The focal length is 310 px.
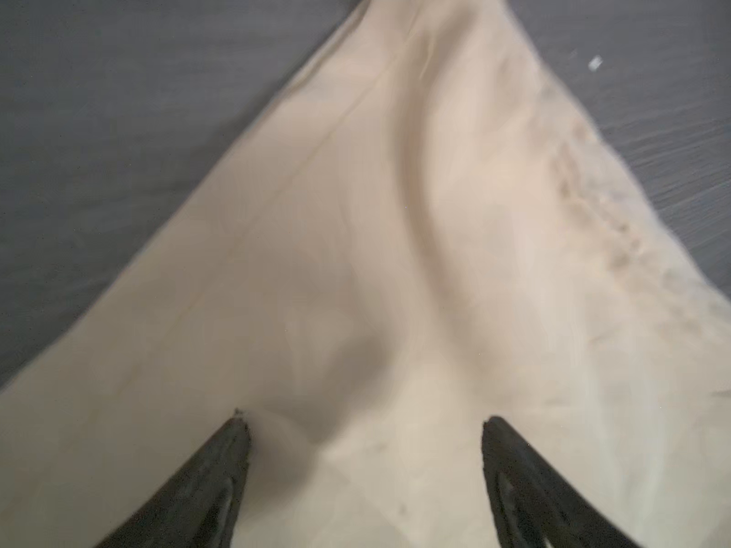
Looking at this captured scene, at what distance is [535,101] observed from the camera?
16.3 centimetres

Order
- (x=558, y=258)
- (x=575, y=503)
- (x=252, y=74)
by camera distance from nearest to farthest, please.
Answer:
1. (x=575, y=503)
2. (x=252, y=74)
3. (x=558, y=258)

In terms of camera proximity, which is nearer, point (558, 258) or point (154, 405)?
point (154, 405)

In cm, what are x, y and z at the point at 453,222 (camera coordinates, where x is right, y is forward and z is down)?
(4.1, 14.2, -2.3)

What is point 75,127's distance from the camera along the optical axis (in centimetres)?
9.9

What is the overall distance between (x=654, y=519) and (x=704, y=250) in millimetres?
164

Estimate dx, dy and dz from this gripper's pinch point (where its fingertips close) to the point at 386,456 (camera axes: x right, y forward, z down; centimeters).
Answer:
(1.1, 3.6, 2.4)

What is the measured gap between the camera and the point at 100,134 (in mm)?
102

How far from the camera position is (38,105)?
3.79 inches

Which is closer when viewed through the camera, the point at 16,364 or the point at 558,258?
the point at 16,364

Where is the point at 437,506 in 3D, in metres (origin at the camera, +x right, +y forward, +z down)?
(0.031, 0.138, 0.095)

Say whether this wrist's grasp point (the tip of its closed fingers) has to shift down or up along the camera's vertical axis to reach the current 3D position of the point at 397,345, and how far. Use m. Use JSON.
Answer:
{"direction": "up", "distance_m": 0.019}

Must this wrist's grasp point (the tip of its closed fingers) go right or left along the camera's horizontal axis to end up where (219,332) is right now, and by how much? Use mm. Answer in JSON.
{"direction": "left", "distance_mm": 51}

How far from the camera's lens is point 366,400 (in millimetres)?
130

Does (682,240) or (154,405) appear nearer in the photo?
(154,405)

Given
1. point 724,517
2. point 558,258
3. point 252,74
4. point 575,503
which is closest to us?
point 575,503

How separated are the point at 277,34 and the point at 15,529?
7.02 inches

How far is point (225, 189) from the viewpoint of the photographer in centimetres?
11.4

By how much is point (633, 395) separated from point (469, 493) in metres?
0.112

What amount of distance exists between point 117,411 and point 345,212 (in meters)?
0.103

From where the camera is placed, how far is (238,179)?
0.115 meters

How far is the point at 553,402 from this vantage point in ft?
0.514

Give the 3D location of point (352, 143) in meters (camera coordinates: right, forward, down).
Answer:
(-0.006, 0.128, -0.052)

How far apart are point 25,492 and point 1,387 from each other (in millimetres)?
31

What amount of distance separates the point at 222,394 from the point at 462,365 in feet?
0.330

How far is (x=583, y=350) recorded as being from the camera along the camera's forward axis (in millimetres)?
165

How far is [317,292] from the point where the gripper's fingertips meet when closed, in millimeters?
53
